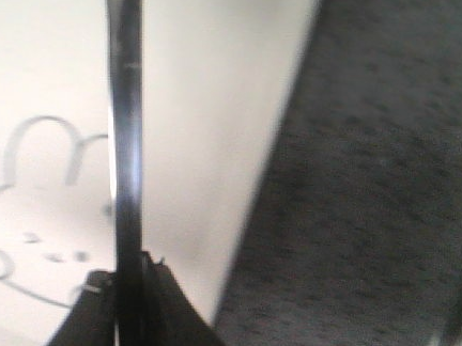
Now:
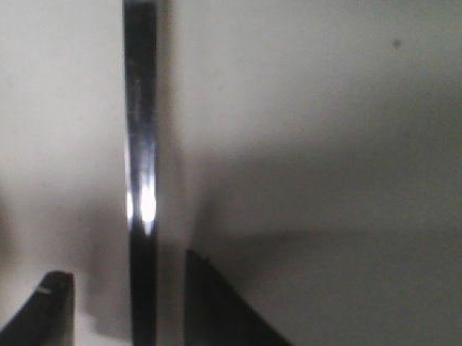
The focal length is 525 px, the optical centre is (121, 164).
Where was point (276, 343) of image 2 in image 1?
on the gripper
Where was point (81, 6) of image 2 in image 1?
out of view
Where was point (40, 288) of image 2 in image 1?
on the gripper
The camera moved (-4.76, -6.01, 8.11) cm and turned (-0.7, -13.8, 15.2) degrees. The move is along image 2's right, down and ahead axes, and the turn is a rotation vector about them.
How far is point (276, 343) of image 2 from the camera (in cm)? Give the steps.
Same point in image 1: it moves with the camera, so can't triangulate
Depth ≈ 8.1 cm
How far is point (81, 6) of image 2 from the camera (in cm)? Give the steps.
Same point in image 1: out of view, so can't triangulate
Depth ≈ 12.0 cm
